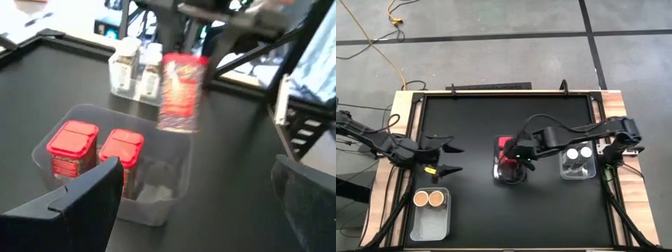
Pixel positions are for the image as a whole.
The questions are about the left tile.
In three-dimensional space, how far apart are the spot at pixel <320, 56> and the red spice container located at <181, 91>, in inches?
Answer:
~145.4 inches
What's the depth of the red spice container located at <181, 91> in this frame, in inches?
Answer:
~9.5 inches
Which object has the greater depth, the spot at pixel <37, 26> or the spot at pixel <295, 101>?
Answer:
the spot at pixel <37, 26>
